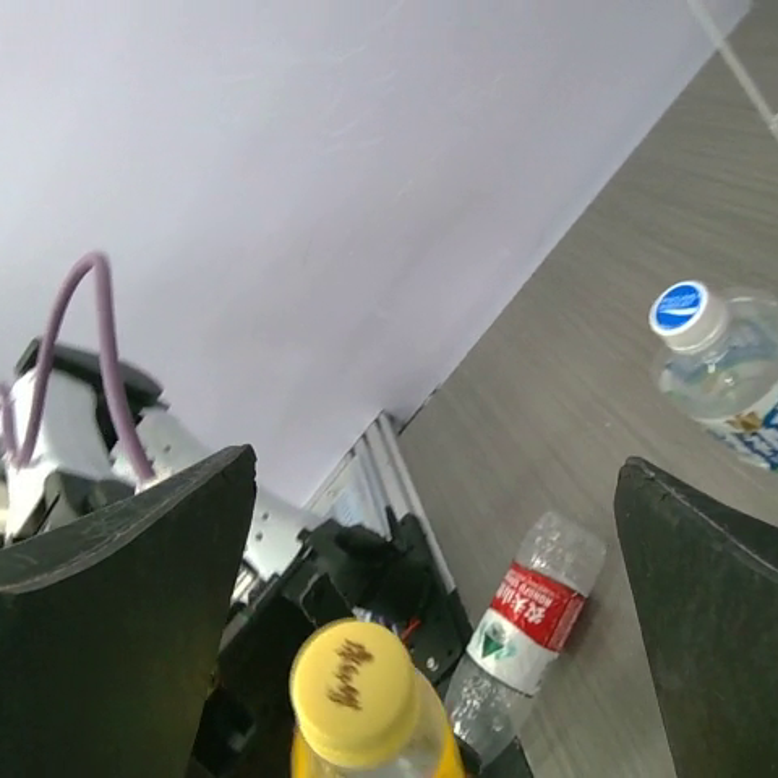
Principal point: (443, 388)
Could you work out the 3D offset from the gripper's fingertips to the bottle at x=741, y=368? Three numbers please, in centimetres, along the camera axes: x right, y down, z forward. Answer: (14.3, -2.7, 14.7)
